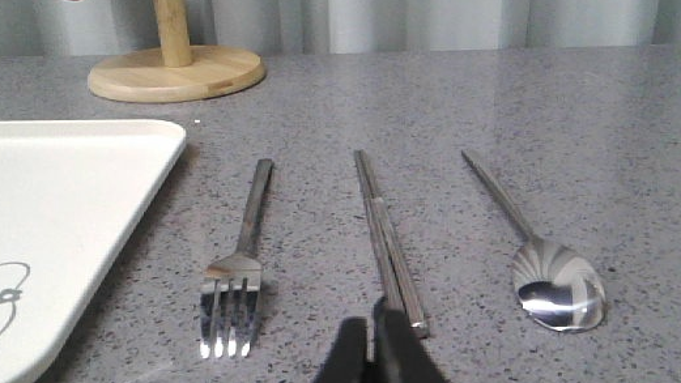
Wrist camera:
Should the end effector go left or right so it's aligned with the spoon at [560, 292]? right
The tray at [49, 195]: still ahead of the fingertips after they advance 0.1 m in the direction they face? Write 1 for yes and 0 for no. 1
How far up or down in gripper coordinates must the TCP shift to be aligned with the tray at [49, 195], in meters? down: 0.062 m
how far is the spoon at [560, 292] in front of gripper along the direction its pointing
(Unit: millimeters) approx. 135 mm
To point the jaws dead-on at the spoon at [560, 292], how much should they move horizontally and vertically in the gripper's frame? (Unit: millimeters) right: 77 mm; down: 62 mm
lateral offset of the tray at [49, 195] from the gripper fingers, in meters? left: 0.181 m
